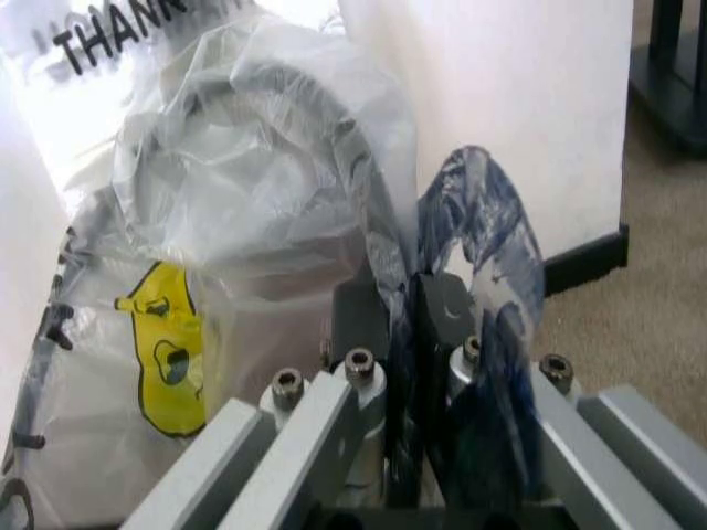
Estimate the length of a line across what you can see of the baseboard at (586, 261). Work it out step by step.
Physical size ≈ 5.2 cm
Edges: (580, 247), (595, 279)
Apparent size = √((595 − 580)² + (279 − 247)²) = 35 px
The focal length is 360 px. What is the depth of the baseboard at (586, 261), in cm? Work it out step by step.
Distance = focal length × physical size / apparent size = 360 × 5.2 / 35 = 53.5 cm
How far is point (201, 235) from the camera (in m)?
0.168
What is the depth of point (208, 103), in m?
0.159
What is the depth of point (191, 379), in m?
0.182
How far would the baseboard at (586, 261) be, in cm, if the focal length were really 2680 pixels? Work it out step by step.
Distance = focal length × physical size / apparent size = 2680 × 5.2 / 35 = 398.2 cm
